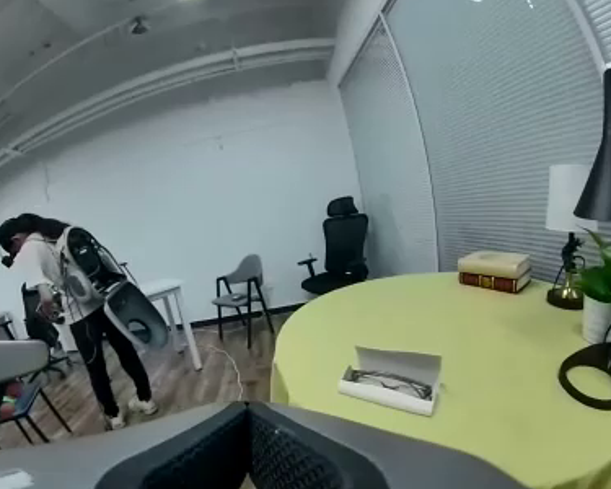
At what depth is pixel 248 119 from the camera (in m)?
2.683

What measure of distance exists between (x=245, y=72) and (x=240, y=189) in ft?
4.869

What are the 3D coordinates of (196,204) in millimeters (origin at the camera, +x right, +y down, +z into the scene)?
(-1228, -483, 2623)

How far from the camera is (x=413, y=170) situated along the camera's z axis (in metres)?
1.734

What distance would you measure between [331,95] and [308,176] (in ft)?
3.424

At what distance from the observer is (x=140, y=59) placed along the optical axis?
2.121 m

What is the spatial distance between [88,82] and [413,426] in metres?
3.927

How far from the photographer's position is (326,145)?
9.101 feet

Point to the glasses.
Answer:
[396,382]

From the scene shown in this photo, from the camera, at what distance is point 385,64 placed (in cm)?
167.9

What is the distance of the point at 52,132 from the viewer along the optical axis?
189.9 centimetres

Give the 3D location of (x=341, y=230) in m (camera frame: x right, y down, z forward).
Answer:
(0.367, -0.142, 2.566)

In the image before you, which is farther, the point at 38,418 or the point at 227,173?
the point at 227,173

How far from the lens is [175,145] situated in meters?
2.565

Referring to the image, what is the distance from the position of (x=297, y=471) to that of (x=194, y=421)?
0.044 metres

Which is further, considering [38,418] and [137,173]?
[137,173]

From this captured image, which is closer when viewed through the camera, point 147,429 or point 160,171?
point 147,429

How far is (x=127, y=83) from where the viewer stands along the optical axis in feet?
6.280
